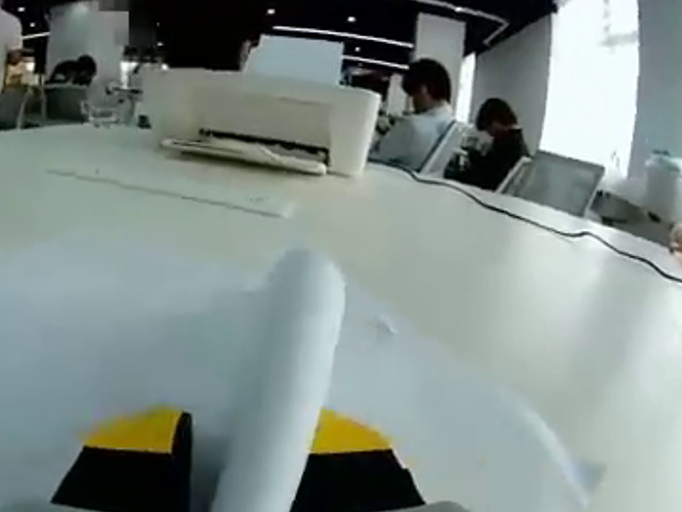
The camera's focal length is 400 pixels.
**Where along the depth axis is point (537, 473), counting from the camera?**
12.2cm

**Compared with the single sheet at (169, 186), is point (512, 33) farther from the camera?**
yes

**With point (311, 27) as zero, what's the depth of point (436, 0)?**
-95.7cm

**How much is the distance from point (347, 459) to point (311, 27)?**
617.8cm

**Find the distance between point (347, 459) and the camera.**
8.5cm

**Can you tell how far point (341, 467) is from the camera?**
8.2cm

